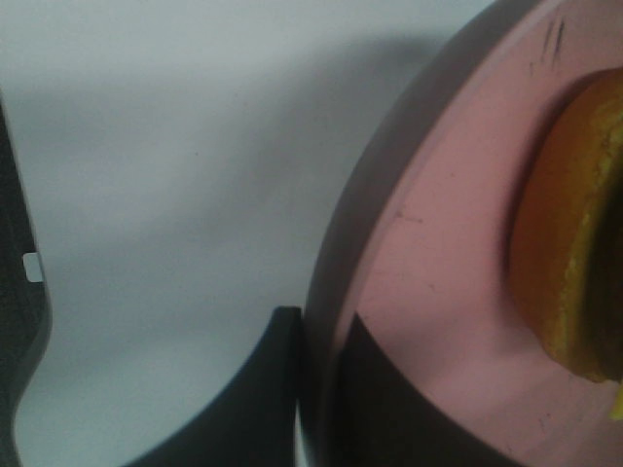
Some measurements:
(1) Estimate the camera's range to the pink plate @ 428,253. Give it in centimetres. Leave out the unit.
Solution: 12.5
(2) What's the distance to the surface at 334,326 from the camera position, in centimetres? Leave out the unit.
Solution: 9.1
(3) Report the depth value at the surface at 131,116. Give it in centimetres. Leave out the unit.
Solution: 18.5
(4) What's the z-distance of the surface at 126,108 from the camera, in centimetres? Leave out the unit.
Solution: 18.3
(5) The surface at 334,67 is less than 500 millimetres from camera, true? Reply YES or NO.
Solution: YES
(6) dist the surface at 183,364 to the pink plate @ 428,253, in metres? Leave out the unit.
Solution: 0.151
